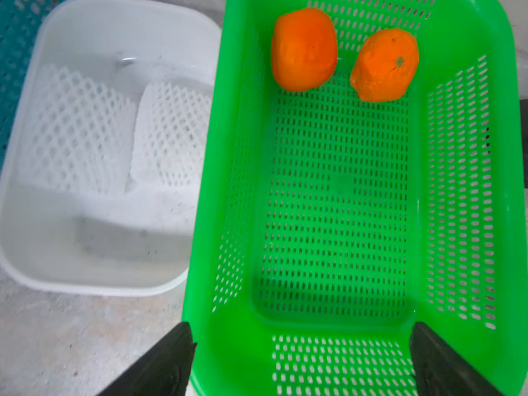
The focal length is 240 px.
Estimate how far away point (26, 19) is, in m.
0.221
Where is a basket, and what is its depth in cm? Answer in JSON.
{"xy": [226, 178], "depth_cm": 18.3}
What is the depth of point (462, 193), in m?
0.242
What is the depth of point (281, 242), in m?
0.269
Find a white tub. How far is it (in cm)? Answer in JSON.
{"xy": [79, 259], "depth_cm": 23.6}
